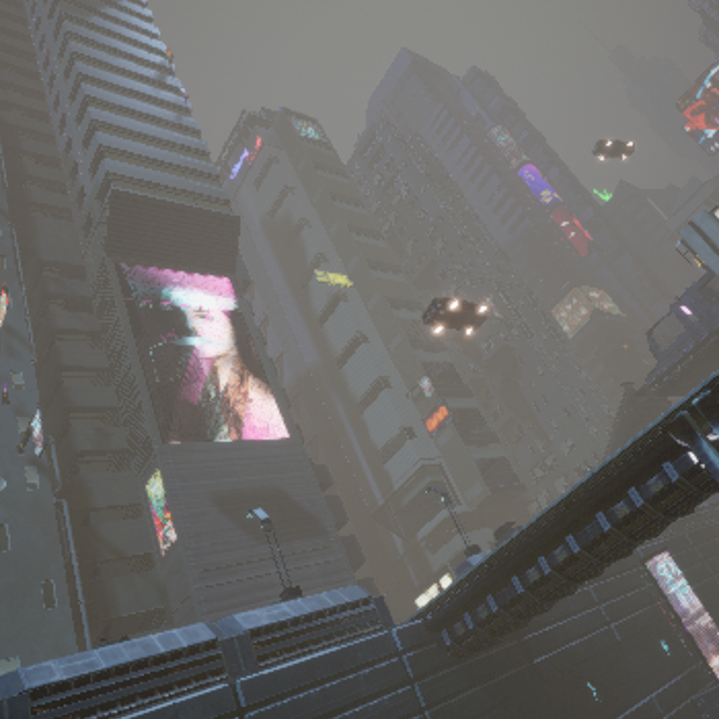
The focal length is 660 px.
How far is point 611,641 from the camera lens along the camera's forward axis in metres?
28.7

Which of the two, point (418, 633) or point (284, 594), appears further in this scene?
point (284, 594)

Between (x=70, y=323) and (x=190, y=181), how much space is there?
13.8m

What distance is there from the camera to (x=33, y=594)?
3111 centimetres

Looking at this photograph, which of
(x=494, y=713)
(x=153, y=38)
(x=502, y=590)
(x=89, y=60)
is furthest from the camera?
(x=153, y=38)

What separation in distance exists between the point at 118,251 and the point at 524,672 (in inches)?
1405

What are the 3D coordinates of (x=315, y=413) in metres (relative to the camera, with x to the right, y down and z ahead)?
(-4.33, 5.94, 74.46)

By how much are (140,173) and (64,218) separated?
24.0ft

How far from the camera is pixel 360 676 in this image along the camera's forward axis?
21696mm

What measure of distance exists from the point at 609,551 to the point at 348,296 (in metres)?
56.1

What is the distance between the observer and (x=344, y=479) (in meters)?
69.9

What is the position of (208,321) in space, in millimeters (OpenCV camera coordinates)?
(-12497, -3374, 58629)

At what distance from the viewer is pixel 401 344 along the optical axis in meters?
68.4

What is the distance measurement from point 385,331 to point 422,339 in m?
4.09

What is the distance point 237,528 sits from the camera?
120 feet

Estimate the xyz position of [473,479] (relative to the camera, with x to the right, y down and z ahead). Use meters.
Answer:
(10.84, 10.97, 59.87)

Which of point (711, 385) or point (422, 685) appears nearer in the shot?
point (711, 385)

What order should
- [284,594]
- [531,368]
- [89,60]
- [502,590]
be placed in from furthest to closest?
[531,368] > [89,60] > [284,594] > [502,590]

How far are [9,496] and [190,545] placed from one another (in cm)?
851

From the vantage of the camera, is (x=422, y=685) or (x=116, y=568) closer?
(x=422, y=685)

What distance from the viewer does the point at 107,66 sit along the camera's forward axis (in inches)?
2173

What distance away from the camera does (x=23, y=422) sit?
119 ft

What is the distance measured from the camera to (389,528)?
64.5m
